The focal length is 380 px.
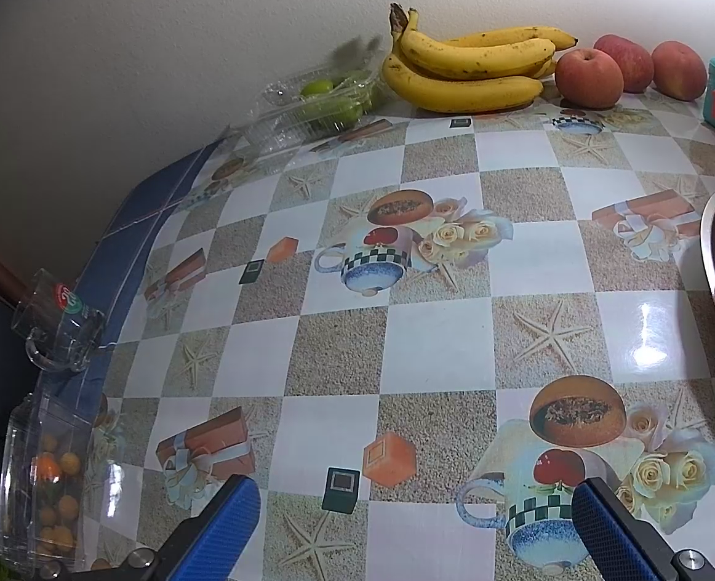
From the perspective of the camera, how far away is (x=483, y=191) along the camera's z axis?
0.277 meters

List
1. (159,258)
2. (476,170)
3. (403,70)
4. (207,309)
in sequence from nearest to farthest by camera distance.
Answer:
1. (476,170)
2. (207,309)
3. (403,70)
4. (159,258)

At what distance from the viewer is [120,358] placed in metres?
0.342

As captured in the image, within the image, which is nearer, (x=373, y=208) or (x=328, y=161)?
(x=373, y=208)

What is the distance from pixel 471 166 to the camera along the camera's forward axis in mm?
297

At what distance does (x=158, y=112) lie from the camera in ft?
1.808

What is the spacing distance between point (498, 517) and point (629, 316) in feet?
0.459

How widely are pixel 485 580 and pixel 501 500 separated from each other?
41 millimetres

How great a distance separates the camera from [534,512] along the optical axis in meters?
0.141

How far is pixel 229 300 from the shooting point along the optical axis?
1.027 ft

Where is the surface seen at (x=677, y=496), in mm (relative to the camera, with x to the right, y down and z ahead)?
(157, 94, 114)

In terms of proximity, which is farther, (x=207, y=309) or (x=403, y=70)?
(x=403, y=70)

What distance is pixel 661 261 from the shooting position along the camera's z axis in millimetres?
191

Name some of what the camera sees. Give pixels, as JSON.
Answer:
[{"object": "glass mug", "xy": [59, 322]}]

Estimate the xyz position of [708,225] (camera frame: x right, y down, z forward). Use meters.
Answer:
(0.213, -0.056, 0.159)

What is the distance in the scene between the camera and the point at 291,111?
40.0 centimetres

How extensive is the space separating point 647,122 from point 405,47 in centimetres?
26.0

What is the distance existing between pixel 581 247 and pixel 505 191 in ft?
0.251
